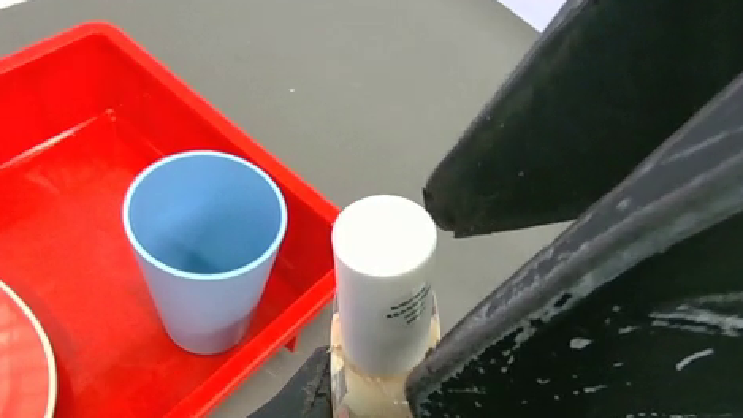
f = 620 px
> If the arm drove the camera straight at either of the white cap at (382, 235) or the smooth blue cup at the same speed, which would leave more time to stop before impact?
the smooth blue cup
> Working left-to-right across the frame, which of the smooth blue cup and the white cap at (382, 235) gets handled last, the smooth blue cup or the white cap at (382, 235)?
the white cap
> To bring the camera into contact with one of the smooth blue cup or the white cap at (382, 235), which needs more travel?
the smooth blue cup
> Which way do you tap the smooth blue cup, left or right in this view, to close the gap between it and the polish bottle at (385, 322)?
right
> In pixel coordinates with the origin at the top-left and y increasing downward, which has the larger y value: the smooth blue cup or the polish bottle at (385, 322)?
the polish bottle
